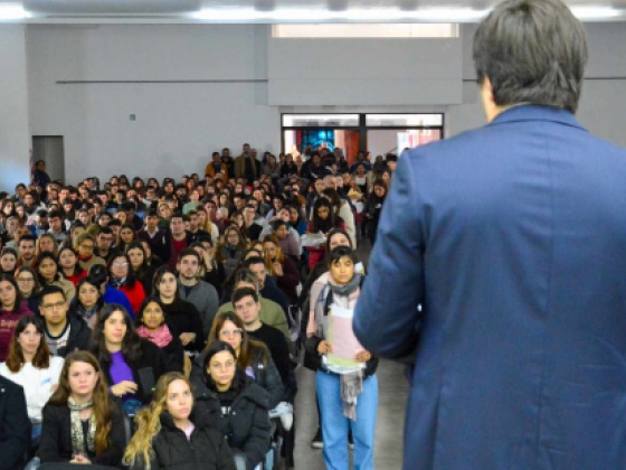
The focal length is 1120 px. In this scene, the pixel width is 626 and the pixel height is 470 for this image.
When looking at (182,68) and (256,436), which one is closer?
(256,436)

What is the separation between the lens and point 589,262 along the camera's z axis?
142cm

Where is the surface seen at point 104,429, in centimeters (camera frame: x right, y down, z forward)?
(-99, 92, 536)

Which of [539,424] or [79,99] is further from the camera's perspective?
[79,99]

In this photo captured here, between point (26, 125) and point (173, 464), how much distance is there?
1880cm

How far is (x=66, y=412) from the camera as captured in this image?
5.39m

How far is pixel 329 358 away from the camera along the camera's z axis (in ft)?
20.0

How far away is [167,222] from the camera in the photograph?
41.0ft

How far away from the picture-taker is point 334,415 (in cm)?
616

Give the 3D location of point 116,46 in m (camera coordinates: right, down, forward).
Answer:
(-4.17, -4.01, 23.82)

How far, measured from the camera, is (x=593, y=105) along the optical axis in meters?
24.0

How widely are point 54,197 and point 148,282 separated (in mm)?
7811

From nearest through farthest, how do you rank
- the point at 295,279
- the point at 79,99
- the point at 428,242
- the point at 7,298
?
the point at 428,242 < the point at 7,298 < the point at 295,279 < the point at 79,99

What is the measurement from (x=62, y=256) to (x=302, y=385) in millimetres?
2323

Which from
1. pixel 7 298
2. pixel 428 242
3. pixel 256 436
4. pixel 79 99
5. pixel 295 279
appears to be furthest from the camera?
pixel 79 99

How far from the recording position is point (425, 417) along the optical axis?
1.51m

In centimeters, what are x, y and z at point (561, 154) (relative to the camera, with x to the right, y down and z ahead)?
(32, -10, 143)

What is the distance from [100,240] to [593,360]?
31.0ft

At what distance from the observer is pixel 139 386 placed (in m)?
6.31

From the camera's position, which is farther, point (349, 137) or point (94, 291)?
point (349, 137)

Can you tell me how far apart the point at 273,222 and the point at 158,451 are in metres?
6.51

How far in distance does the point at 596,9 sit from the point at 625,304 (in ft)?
59.3

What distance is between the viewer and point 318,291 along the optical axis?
6.31 metres
